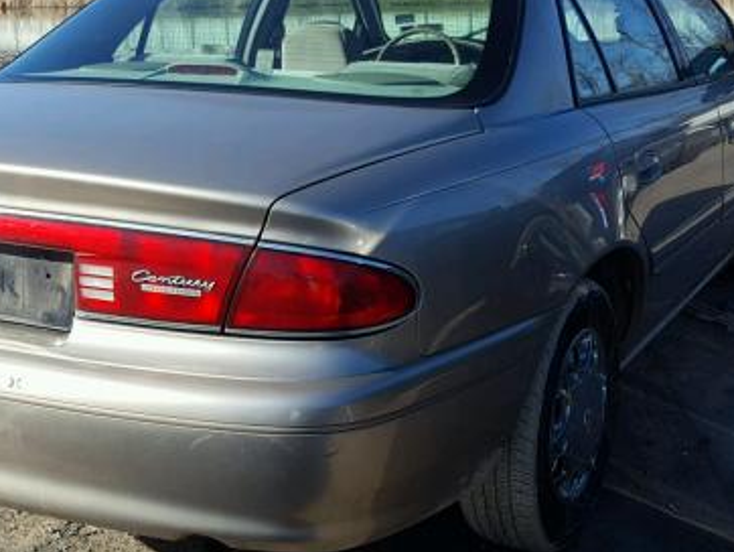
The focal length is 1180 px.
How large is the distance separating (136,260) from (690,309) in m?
3.66

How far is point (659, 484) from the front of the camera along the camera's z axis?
372 cm

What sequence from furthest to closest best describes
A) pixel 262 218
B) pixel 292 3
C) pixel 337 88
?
1. pixel 292 3
2. pixel 337 88
3. pixel 262 218

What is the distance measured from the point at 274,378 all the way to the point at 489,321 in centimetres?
57

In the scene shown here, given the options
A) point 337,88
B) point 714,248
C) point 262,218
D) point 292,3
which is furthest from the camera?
point 714,248

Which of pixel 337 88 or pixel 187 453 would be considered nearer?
pixel 187 453

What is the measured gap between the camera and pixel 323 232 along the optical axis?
2319 mm

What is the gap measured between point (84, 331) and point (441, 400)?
2.50 ft

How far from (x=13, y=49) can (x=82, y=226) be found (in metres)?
22.1

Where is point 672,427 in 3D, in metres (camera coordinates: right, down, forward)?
(1.05, 0.52, 4.13)

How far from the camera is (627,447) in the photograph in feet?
13.1

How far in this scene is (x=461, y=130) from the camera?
2.79 metres

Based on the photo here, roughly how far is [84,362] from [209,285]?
32 cm

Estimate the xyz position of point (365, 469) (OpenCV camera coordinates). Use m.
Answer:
(0.00, 0.39, 2.37)

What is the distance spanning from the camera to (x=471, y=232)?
2.57 meters

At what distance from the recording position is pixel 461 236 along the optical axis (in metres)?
2.54

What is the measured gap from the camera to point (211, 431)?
7.55 feet

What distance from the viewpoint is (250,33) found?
146 inches

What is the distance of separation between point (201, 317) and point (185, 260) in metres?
0.12

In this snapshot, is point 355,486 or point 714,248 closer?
point 355,486

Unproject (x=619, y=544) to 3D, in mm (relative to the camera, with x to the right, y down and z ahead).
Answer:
(706, 753, 3364)

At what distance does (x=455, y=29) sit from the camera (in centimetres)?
343

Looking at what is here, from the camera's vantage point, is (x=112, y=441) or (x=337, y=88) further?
(x=337, y=88)
